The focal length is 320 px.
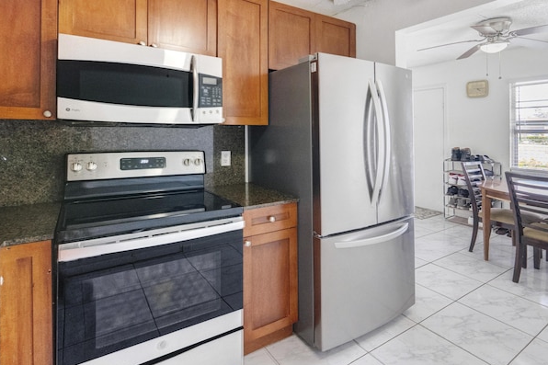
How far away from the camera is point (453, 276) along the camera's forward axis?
288 cm

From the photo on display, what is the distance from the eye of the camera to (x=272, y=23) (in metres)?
2.15

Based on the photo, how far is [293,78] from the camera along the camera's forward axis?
1914mm

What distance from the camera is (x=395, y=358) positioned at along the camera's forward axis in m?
1.83

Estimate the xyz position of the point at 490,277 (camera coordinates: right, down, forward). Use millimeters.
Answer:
(1916, 838, 2847)

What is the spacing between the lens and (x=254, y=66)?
2.10m

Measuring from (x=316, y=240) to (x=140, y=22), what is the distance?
4.97ft

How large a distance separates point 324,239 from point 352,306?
0.47m

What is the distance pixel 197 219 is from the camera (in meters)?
1.53

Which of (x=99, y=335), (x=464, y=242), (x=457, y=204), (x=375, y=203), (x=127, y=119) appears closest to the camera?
(x=99, y=335)

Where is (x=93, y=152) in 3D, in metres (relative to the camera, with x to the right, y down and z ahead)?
(-1.04, -0.18, 1.88)

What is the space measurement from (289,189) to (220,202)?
1.51 feet

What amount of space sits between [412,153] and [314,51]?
1.00m

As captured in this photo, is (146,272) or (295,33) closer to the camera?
(146,272)

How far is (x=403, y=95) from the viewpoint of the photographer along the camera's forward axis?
209cm

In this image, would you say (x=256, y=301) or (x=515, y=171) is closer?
(x=256, y=301)

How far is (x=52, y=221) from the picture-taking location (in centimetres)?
146

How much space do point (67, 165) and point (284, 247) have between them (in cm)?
129

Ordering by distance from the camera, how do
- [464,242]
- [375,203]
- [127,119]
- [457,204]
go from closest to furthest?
[127,119]
[375,203]
[464,242]
[457,204]

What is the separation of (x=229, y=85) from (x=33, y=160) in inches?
45.8

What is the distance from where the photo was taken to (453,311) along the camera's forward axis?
230 centimetres

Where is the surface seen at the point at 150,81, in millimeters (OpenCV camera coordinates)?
(-646, -529, 1700)

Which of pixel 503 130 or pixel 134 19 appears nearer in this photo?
pixel 134 19
